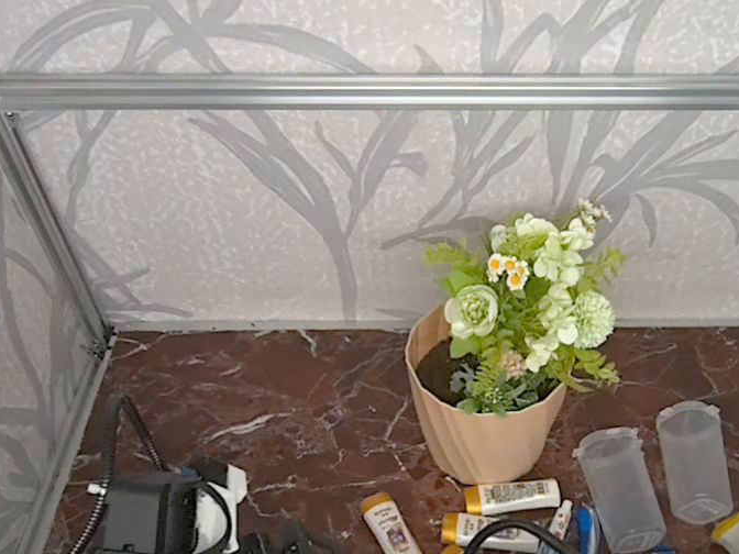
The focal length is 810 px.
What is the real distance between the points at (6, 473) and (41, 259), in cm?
29.9
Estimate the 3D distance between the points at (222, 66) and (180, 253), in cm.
30.5
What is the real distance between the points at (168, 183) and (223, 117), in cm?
13.1
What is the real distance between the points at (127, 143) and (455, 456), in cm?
57.7
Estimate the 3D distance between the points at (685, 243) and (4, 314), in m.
0.93
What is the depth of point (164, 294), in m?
1.23
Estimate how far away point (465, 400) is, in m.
0.90
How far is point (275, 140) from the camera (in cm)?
103.0
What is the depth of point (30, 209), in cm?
105.9
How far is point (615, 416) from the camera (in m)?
1.13
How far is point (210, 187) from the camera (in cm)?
108.4
